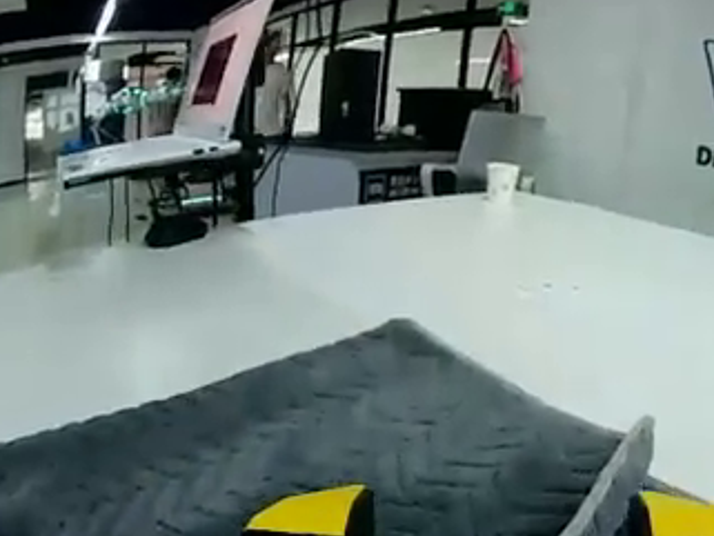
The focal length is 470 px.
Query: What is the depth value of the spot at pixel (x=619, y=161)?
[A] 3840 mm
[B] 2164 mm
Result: B
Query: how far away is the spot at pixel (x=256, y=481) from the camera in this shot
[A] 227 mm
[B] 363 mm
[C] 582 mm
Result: A
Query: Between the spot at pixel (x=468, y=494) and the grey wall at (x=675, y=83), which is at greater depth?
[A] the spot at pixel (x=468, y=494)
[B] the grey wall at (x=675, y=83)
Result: B
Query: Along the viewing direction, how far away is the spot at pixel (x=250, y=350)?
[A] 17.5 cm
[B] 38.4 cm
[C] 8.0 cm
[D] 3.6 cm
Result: B
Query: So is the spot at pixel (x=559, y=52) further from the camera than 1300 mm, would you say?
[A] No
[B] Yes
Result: B
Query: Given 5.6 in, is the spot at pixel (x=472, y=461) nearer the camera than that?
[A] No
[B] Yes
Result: A
